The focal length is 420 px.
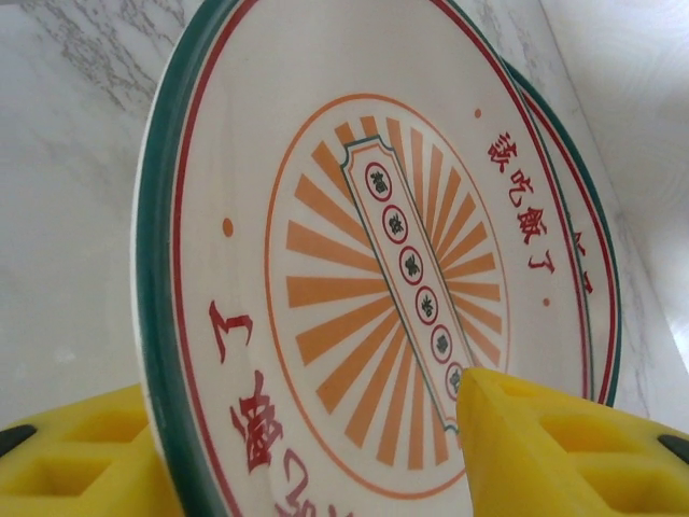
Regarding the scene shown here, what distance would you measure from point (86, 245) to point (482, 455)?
110 millimetres

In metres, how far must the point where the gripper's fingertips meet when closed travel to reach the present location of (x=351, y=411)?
0.030

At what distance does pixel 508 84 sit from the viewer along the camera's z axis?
0.193 meters

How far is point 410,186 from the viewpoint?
0.525 ft

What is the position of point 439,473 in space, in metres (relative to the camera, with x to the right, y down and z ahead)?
(0.033, 0.073, 0.141)

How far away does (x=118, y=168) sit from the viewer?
0.121 m

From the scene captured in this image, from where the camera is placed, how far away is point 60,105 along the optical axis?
115 mm

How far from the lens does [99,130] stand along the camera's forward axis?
11.9 centimetres

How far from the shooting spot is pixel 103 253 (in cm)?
11.6

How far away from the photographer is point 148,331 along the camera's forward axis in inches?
2.57

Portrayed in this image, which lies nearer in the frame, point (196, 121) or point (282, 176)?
point (196, 121)

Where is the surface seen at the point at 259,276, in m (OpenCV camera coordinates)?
(-0.020, 0.005, 0.101)

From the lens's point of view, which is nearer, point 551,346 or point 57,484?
point 57,484

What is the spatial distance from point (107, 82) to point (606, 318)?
22.6cm

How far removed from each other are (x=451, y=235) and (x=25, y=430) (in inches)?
5.73

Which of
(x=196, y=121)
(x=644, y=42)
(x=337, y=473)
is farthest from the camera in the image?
(x=644, y=42)

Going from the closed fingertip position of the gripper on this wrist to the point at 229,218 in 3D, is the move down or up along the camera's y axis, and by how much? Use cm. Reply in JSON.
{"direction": "up", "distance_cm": 3.8}

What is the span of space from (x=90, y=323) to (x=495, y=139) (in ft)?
0.564

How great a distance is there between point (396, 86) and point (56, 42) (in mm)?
109

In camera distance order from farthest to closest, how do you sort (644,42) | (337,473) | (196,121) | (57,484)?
(644,42) → (337,473) → (196,121) → (57,484)

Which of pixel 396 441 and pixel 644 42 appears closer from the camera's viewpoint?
pixel 396 441

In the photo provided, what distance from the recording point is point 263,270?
0.103 metres

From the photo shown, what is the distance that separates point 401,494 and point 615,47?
0.254 meters

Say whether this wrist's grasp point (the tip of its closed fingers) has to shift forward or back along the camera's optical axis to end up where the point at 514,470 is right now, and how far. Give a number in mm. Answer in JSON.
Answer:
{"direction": "back", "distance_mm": 29}

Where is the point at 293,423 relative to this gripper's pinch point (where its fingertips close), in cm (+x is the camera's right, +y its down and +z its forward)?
(-1.3, 1.1, 0.7)

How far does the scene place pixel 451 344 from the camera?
0.161m

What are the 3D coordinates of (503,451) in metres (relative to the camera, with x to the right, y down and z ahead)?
(0.027, 0.033, 0.070)
